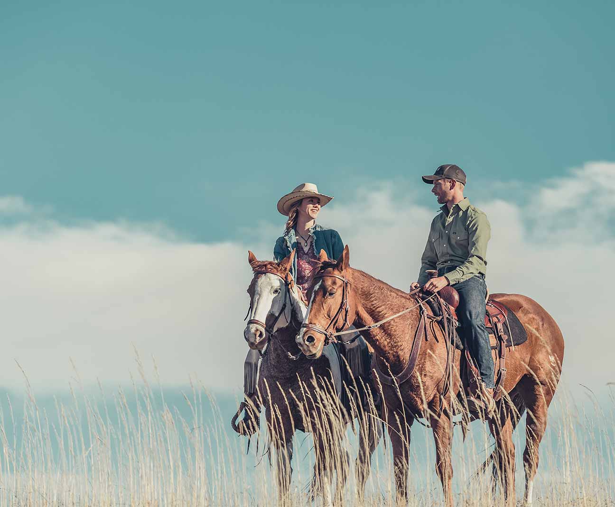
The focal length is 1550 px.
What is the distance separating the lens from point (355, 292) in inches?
614

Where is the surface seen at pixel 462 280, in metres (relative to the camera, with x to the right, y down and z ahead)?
(1.73, 0.30, 17.41)

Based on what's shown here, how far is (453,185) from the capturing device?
60.3 ft

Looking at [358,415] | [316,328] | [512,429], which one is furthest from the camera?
[512,429]

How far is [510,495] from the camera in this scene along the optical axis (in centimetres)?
1661

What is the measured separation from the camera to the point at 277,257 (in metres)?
18.8

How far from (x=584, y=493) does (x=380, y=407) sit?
94.4 inches

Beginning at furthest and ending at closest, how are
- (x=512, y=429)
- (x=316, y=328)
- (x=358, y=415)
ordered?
(x=512, y=429) → (x=358, y=415) → (x=316, y=328)

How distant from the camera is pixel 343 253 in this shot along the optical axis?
50.1 feet

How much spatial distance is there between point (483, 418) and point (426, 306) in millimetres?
1361

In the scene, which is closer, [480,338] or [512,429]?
[480,338]

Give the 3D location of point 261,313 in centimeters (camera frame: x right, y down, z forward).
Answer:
(-47, 61, 1591)

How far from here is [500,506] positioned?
16328mm

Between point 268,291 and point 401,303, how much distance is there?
140 cm

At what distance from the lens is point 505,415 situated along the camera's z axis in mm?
19844

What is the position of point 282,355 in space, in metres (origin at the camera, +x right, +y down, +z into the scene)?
(-0.27, 1.11, 17.00)

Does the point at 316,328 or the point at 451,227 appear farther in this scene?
the point at 451,227

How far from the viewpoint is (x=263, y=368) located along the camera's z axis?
17359mm

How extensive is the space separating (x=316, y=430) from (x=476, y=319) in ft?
7.13

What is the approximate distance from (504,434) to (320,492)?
137 inches

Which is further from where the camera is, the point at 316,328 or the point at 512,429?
the point at 512,429

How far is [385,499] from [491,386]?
195 centimetres

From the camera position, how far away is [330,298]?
15016mm
